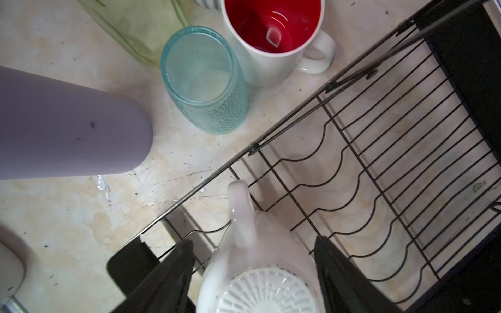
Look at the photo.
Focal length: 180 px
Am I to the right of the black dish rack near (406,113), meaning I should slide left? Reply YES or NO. NO
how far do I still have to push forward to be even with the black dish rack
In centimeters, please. 15.1 cm
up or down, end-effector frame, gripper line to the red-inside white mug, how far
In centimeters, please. 11.9 cm up
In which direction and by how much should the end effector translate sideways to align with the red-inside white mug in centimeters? 2.3 cm to the right
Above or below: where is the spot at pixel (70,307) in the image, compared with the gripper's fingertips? below
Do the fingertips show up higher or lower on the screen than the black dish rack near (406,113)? lower
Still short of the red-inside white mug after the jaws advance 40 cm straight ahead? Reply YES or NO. NO
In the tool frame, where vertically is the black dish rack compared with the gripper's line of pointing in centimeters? 3.4 cm up
